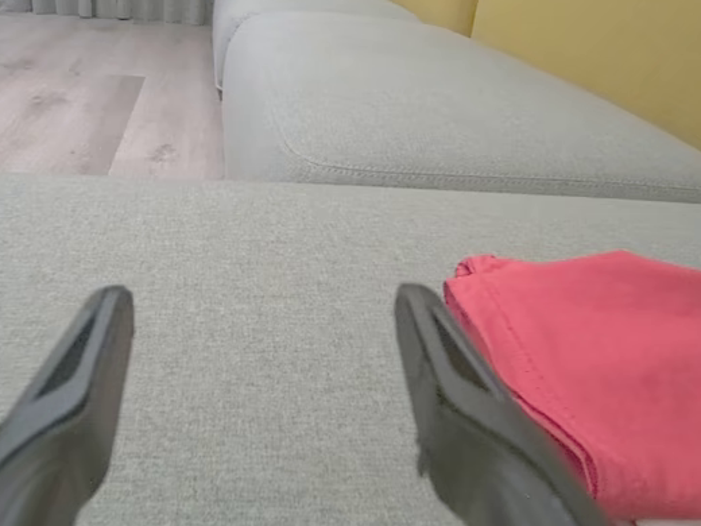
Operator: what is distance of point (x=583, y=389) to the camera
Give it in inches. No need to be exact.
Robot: 10 in from the camera.
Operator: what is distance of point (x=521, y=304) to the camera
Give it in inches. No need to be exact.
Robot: 11 in from the camera.
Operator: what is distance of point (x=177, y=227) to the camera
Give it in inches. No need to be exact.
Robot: 15 in from the camera.
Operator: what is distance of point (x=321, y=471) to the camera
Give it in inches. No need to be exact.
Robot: 9 in from the camera.
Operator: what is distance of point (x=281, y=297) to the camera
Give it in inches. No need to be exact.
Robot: 13 in from the camera.
